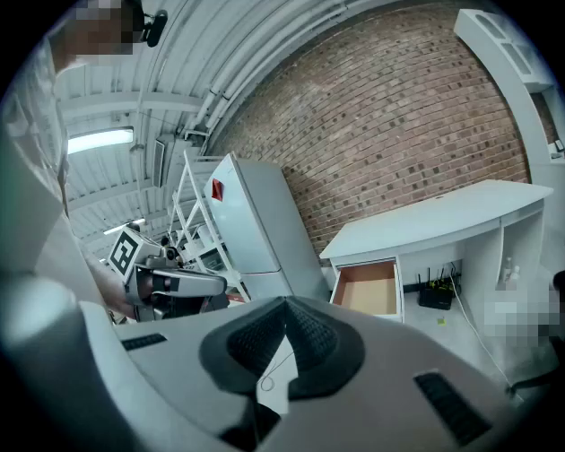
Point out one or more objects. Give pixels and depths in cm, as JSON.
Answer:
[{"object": "drawer", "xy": [369, 288], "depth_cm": 58.9}]

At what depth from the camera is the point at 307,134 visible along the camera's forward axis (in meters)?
1.070

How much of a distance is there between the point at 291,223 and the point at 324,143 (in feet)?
2.422

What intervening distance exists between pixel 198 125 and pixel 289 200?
70.51 inches

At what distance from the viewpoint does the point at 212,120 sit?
1407 mm

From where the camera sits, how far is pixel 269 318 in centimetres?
8.1

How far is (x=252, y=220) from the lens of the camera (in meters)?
0.855

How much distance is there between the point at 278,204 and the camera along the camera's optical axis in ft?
3.542

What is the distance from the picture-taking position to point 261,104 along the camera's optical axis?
48.04 inches

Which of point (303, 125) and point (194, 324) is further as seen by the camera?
point (303, 125)

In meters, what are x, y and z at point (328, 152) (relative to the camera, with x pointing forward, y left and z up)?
(1.018, -0.382, 0.611)

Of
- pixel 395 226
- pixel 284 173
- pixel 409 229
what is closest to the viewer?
pixel 409 229

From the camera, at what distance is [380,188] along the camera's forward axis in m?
0.868

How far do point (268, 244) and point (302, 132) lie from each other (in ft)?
3.383

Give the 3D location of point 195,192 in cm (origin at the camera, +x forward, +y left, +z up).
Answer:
(112.3, 80.3, 31.5)

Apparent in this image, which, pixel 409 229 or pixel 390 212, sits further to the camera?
pixel 390 212

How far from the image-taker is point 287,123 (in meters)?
1.135

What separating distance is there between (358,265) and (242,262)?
85.0 centimetres
